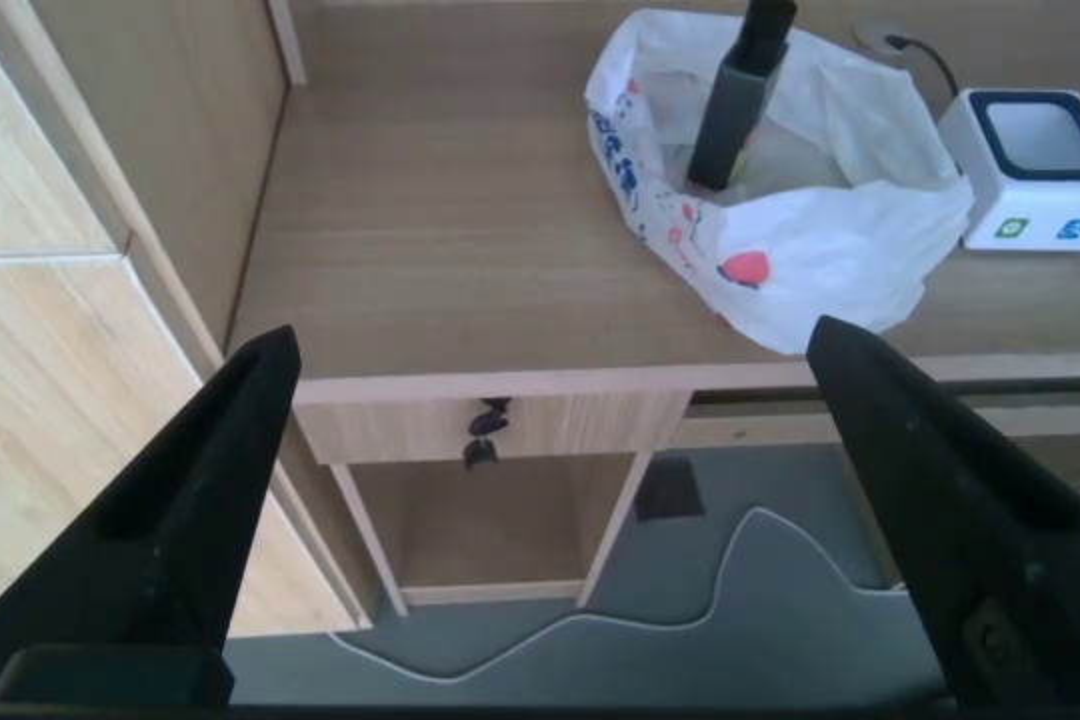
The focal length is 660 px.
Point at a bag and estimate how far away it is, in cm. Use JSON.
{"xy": [821, 239], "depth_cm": 37.3}
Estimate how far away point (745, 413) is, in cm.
53.6
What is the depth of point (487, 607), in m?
1.02
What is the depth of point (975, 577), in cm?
8.3
